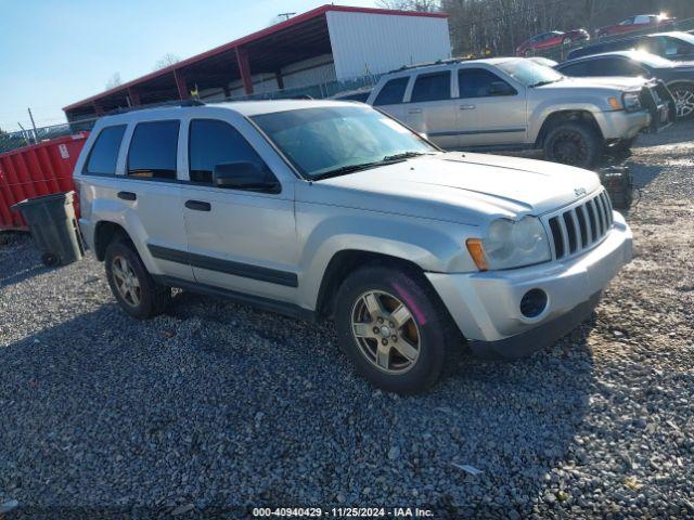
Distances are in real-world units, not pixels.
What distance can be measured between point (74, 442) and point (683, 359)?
12.3 feet

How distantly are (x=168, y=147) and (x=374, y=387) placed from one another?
8.43ft

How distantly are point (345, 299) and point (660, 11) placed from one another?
55743mm

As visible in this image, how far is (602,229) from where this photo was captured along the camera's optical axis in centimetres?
352

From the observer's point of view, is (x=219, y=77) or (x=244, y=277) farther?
(x=219, y=77)

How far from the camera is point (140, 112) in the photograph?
4965mm

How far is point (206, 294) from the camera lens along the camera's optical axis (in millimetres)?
4488

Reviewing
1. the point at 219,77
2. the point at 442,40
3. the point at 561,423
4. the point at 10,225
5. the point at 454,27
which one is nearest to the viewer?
the point at 561,423

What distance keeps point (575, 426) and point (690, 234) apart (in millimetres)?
3620

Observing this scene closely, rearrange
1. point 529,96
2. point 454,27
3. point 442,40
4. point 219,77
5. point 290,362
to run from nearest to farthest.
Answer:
point 290,362 < point 529,96 < point 442,40 < point 219,77 < point 454,27

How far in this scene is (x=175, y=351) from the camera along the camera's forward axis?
14.6 ft

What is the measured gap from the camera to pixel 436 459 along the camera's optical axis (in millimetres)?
2814

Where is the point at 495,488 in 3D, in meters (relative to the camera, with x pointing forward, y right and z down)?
(2.57, 0.69, 1.06)

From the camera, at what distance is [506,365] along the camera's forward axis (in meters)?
3.60

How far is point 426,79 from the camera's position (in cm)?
984

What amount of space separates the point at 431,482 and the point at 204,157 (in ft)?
9.32

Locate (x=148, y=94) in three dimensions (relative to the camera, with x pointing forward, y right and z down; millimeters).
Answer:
(35812, -12888, -10710)

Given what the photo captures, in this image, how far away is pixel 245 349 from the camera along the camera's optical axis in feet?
14.1

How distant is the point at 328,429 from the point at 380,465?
455 millimetres

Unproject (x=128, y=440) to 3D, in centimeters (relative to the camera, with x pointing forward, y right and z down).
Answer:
(336, -133, 110)

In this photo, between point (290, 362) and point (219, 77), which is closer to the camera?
point (290, 362)

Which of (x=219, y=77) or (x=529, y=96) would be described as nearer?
(x=529, y=96)

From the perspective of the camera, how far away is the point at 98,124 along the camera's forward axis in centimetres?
543
